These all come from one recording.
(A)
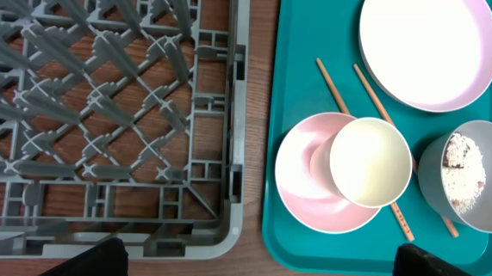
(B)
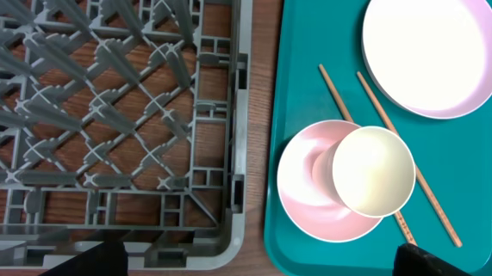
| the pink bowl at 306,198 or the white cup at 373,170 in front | white cup |
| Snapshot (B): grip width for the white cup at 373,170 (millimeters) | 75 |
